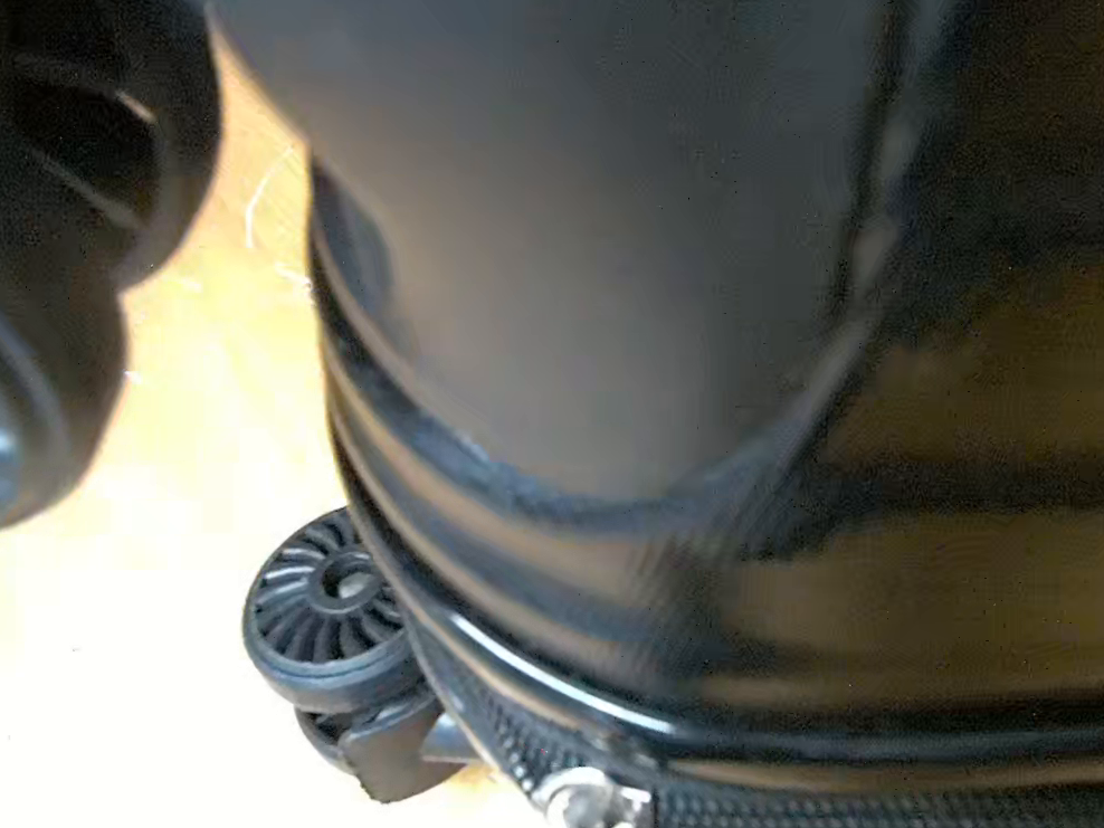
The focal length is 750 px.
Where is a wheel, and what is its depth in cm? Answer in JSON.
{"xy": [331, 619], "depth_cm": 15.3}
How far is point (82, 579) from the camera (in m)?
0.238
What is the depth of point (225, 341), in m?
0.288
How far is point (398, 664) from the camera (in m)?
0.148
